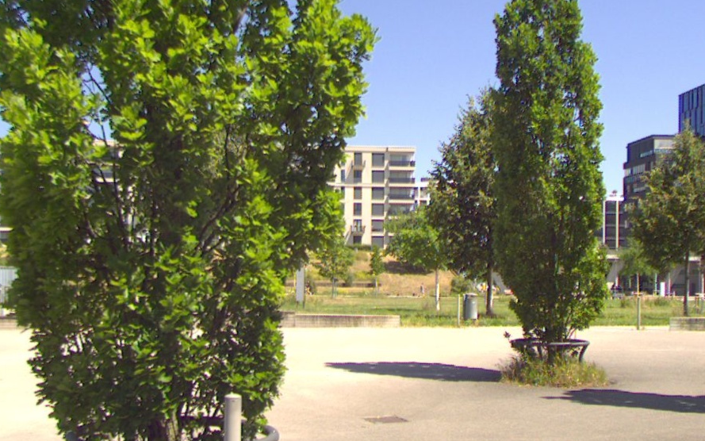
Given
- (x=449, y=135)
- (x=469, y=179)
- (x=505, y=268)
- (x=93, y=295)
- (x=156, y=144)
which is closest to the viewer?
(x=156, y=144)

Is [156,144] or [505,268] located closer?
[156,144]

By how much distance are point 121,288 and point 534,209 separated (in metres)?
10.8

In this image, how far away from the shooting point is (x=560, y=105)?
12276mm

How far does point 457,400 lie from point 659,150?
88.5 ft

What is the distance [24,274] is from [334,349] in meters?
13.0

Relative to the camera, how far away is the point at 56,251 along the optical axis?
3883mm

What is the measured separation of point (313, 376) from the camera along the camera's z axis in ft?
41.4

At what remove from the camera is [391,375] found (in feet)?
42.6

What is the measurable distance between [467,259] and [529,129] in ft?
53.9

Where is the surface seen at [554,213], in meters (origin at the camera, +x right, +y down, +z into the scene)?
(3.35, -0.09, 13.44)

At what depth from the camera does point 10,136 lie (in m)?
3.55

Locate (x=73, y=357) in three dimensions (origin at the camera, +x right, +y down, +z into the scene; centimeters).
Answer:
(-144, 68, 393)

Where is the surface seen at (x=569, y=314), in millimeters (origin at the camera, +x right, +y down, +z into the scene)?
(3515, 1485, 13034)

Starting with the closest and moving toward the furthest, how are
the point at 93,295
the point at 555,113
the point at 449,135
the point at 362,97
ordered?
the point at 93,295 < the point at 362,97 < the point at 555,113 < the point at 449,135

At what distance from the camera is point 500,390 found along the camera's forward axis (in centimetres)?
1149

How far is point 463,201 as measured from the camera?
2851 cm

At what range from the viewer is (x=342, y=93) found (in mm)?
4105

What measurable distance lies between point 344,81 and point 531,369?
9.03 metres

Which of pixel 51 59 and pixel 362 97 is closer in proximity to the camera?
pixel 51 59

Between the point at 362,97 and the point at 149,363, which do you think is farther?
the point at 362,97

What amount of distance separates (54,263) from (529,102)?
974 cm

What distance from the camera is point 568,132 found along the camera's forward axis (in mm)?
12558
